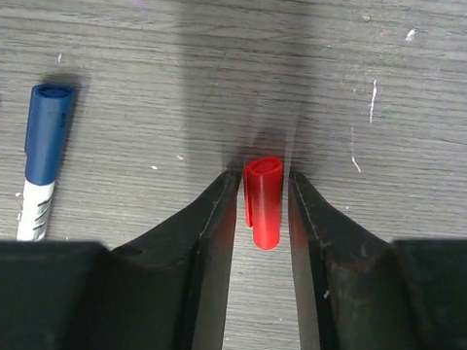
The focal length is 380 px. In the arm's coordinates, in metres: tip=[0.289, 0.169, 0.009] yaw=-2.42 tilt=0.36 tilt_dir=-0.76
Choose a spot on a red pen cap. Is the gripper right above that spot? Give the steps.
Red pen cap: pixel (263, 174)
Spot straight below the gripper: (261, 180)
Error right in the image ≈ 0.002 m
Error up in the image ≈ 0.009 m
Image right, in the arm's axes = (cos(yaw), sin(yaw)) = (cos(-2.42), sin(-2.42)) = (-0.751, -0.661)
Image up, in the arm's axes = (-sin(yaw), cos(yaw)) = (0.661, -0.751)
Move = error right × image right + error up × image up = 0.002 × (-0.751, -0.661) + 0.009 × (0.661, -0.751) = (0.004, -0.008) m
Goal = tip + move = (0.289, 0.169) + (0.004, -0.008) = (0.293, 0.161) m
Length of the move = √(0.004² + (-0.008)²) = 0.009 m
Lined up (within 0.02 m)? 0.009 < 0.02, so yes
